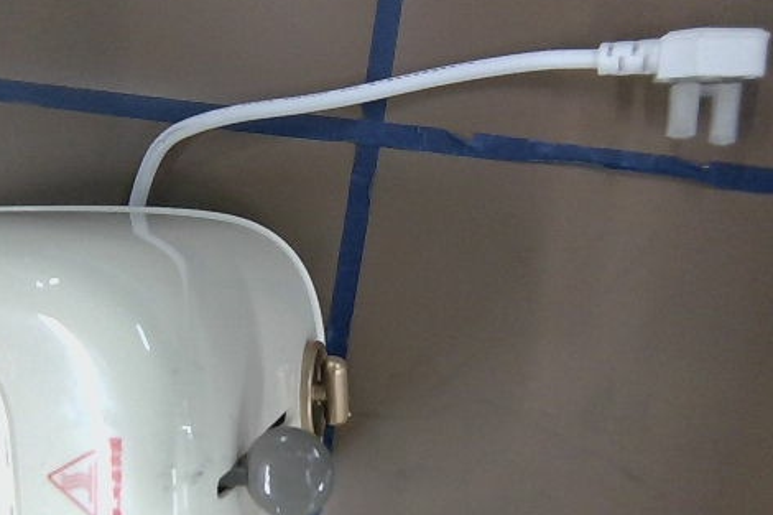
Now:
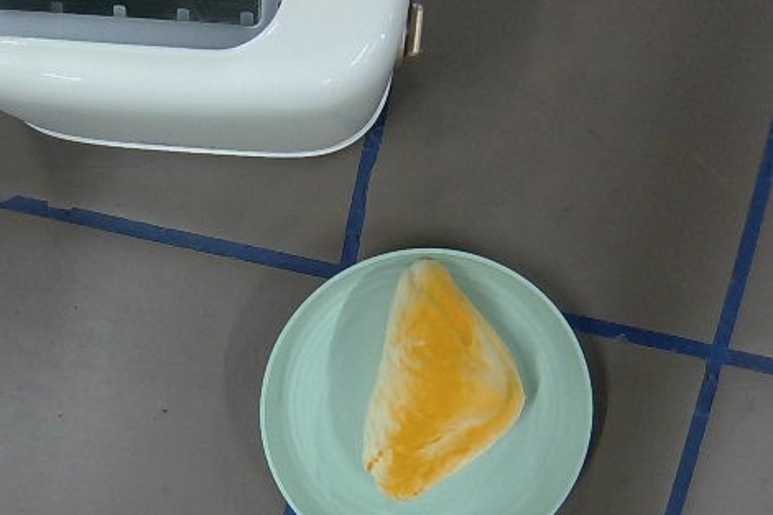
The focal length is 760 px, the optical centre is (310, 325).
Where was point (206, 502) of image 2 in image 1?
out of view
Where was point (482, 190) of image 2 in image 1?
out of view
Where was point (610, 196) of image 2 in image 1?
out of view
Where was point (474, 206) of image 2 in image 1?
out of view
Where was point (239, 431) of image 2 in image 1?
out of view
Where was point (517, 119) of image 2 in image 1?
[516, 455]
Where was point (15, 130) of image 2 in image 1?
out of view
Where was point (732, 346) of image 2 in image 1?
out of view
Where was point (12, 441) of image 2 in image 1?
out of view
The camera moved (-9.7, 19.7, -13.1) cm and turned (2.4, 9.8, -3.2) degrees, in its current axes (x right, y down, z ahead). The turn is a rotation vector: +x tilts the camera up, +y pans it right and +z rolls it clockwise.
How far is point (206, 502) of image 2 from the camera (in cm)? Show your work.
Same point in image 1: out of view, so can't triangulate
Depth by eye: about 49.0 cm
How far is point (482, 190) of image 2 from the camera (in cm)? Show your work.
Same point in image 1: out of view, so can't triangulate
Depth by eye: about 46.6 cm
